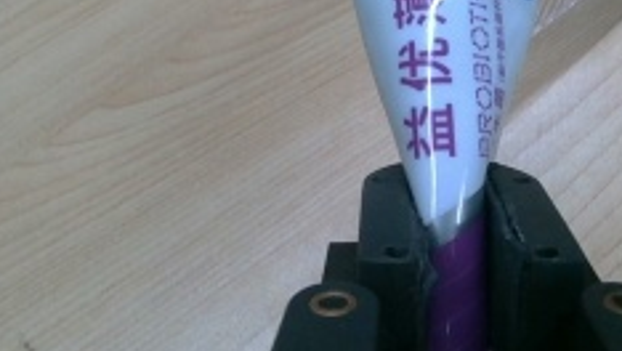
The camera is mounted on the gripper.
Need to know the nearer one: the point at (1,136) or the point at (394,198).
the point at (394,198)
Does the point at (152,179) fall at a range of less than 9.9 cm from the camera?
no
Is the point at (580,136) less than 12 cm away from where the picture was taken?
no
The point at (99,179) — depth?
approximately 21.6 cm
